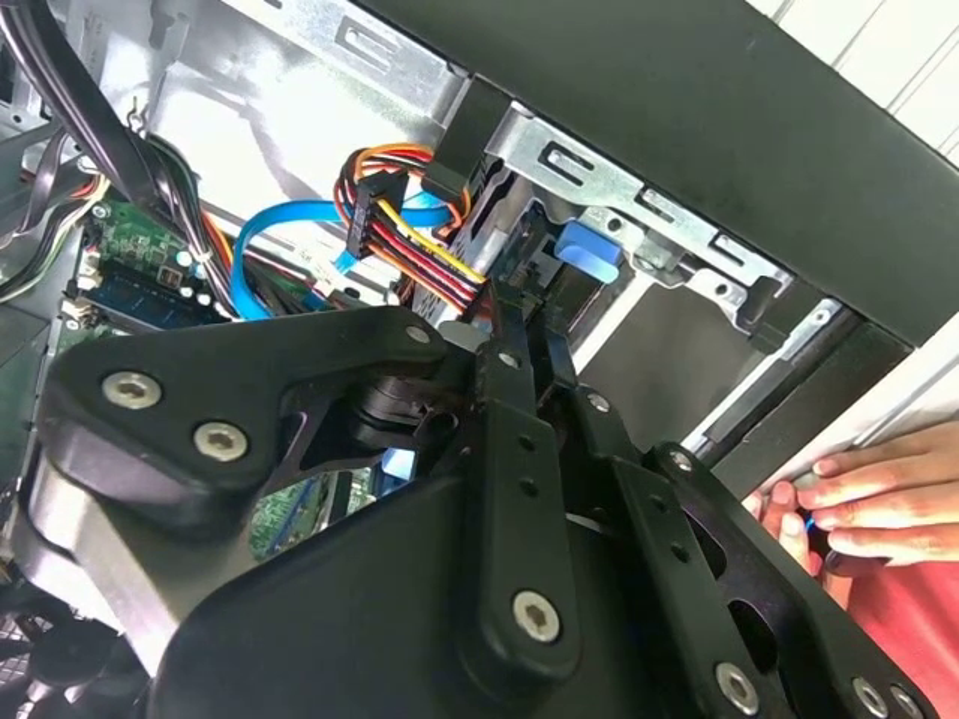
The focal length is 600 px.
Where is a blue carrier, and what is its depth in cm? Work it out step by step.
Location: (588, 249)
Edges: (561, 238), (616, 265)
Size in the image = √((616 - 561)² + (265 - 238)²) = 61 px
Physical size ≈ 1.6 cm
Distance from the camera = focal length · physical size / size in the image = 600 · 1.6 / 61 = 15.7 cm
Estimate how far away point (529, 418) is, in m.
0.101
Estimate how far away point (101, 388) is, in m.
0.071
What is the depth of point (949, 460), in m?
0.367
